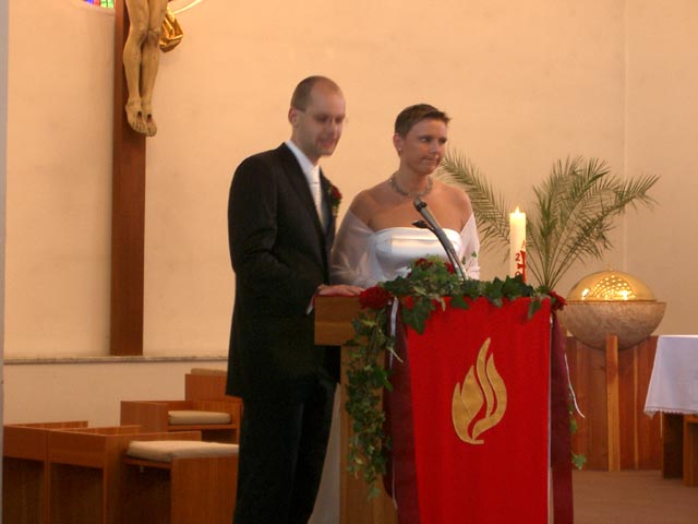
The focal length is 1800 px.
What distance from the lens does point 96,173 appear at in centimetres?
1163

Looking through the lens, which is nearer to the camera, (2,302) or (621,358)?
(2,302)

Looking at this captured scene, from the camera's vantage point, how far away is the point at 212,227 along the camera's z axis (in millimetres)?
12389

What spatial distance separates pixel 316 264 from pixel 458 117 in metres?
8.68

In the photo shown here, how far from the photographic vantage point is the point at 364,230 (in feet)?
20.1

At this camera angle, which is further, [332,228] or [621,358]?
[621,358]

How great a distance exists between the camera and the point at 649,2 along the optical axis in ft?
49.5

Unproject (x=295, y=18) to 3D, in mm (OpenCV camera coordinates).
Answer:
(-389, -1757, 12981)

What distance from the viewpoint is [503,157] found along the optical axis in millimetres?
14446

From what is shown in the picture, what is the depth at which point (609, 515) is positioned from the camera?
28.9ft

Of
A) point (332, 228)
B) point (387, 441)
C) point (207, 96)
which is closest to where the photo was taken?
point (387, 441)

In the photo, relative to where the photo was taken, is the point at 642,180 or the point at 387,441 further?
the point at 642,180

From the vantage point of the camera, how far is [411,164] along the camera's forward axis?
6.00m

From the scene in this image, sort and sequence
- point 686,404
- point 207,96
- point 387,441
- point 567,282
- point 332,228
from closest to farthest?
1. point 387,441
2. point 332,228
3. point 686,404
4. point 207,96
5. point 567,282

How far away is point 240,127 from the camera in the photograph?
41.3 ft

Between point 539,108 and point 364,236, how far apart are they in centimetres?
878

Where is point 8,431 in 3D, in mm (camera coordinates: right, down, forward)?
(-1521, 757, 8036)

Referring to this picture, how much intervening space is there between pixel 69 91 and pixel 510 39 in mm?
4370

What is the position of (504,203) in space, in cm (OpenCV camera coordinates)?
(125, -47, 1446)

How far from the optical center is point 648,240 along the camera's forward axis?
15.0 metres

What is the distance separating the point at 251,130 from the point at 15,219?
6.87 feet

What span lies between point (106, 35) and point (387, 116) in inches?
105

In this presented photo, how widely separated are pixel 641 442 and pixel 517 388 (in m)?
6.94
